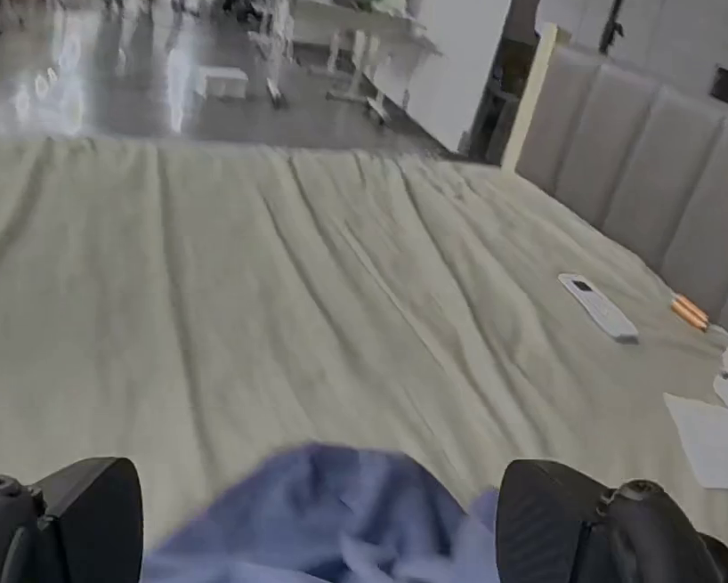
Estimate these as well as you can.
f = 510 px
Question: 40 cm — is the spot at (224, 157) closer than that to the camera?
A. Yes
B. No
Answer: B

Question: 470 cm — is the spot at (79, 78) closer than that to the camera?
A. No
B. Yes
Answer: B

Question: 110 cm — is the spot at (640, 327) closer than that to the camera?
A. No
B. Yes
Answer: B

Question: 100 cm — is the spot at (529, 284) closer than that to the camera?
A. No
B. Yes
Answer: B

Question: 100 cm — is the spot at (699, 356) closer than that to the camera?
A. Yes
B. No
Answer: A

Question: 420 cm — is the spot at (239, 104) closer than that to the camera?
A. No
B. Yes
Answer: B

